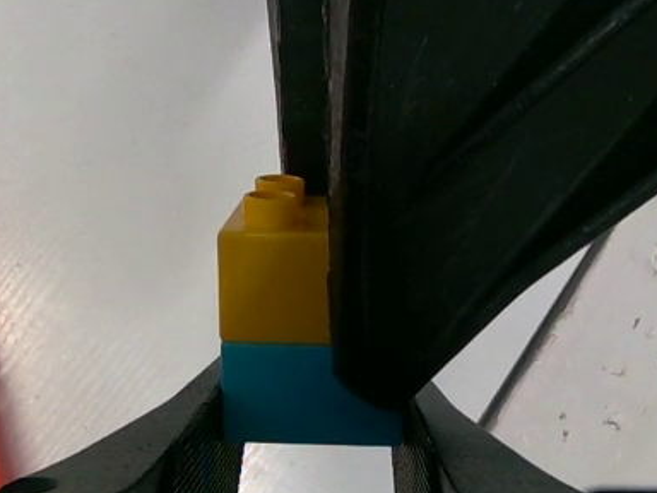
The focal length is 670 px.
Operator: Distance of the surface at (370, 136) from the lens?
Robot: 8.8 cm.
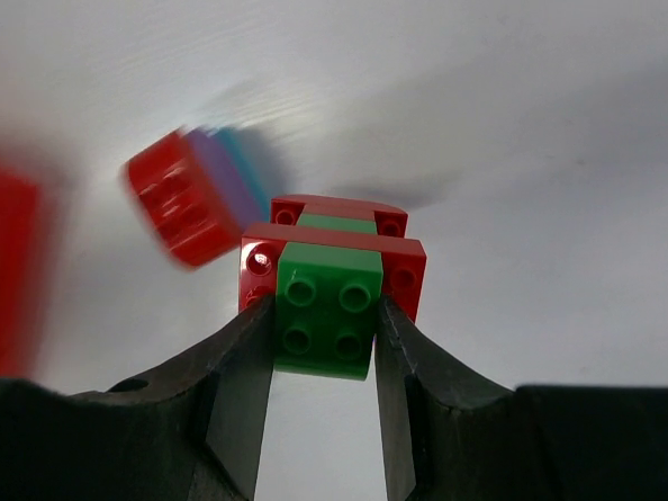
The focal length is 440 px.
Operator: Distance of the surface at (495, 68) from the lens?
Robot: 23.4 cm.
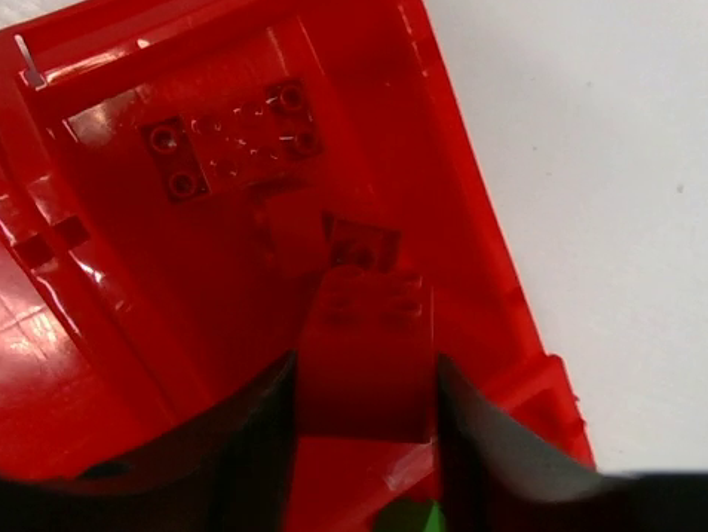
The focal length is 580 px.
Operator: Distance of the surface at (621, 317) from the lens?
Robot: 33.0 cm.
